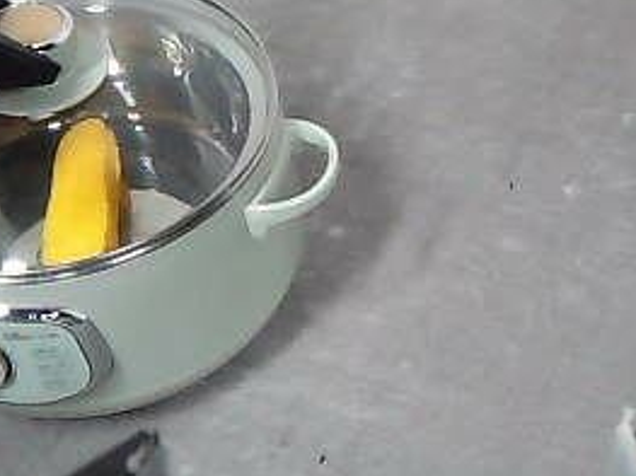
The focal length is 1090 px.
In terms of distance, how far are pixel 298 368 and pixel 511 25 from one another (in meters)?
0.343

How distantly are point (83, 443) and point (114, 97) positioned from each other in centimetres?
20.5

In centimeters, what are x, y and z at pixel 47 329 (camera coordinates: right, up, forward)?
(-12.8, -4.4, 53.2)

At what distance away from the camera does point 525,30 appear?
81.6 centimetres

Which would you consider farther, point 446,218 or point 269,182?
point 446,218

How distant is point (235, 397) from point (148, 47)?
0.211 m

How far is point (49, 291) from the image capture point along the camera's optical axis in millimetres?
522

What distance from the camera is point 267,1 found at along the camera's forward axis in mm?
858

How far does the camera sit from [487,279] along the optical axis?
2.175ft

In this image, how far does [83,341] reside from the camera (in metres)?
0.542

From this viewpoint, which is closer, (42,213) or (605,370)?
(605,370)

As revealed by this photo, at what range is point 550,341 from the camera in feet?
2.064

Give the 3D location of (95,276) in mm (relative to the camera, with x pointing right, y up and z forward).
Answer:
(-104, -18, 520)

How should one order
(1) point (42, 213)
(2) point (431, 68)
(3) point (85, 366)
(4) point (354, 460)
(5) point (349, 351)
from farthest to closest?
(2) point (431, 68) > (1) point (42, 213) > (5) point (349, 351) > (4) point (354, 460) > (3) point (85, 366)

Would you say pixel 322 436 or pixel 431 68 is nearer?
pixel 322 436

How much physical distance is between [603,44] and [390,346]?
31.4 centimetres

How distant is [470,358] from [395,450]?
74mm

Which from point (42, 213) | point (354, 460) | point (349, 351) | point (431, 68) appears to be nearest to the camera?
point (354, 460)

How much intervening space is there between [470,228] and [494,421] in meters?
0.144

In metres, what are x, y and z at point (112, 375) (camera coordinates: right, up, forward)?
(-0.105, -0.071, 0.569)

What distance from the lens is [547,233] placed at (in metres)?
0.684

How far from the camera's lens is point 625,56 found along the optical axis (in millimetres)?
787

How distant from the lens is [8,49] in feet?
1.735
